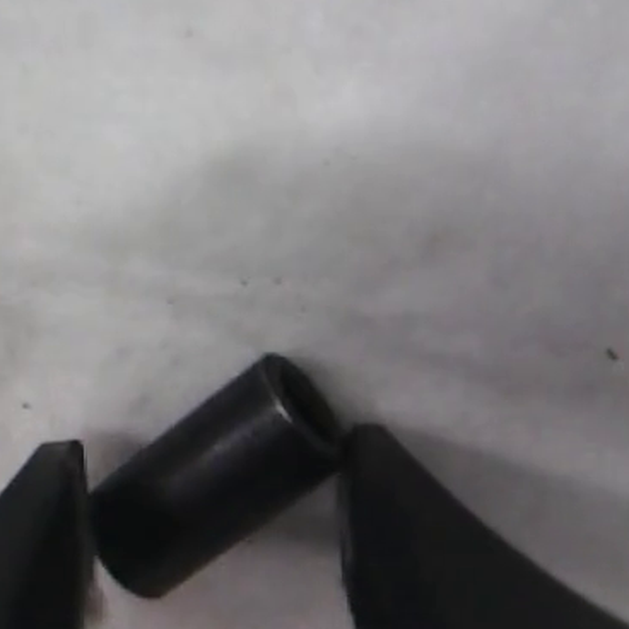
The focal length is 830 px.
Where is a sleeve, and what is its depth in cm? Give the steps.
Pixel: (207, 474)
Opposite edges: (104, 563), (321, 397)
Span in the image = √((321 - 104)² + (563 - 397)²) = 273 px
Actual span ≈ 3.6 cm
Distance from the camera = focal length × actual span / span in the image = 830 × 3.6 / 273 = 10.9 cm
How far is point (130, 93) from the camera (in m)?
0.11
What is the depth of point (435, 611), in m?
0.08
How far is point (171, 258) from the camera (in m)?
0.12
